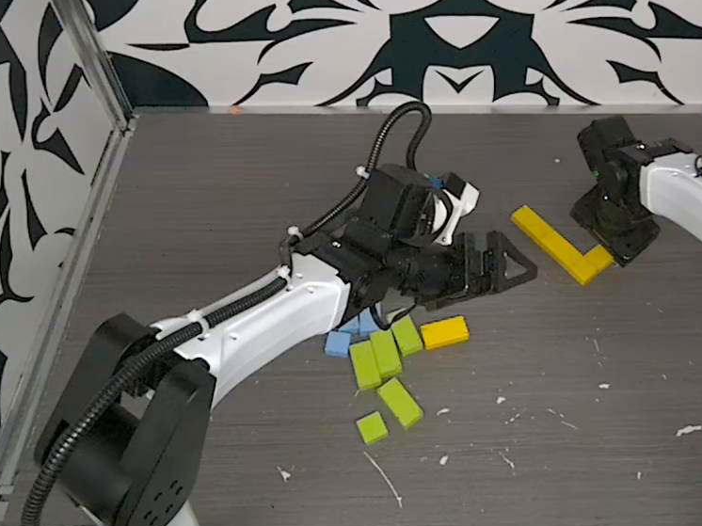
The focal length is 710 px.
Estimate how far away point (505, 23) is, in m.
1.139
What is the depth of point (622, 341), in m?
0.966
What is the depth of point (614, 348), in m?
0.960
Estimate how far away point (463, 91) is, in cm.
124.5
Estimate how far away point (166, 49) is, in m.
1.174
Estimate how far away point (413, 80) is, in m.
1.229
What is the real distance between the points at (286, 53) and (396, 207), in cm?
58.4
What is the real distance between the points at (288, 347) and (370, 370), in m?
0.346
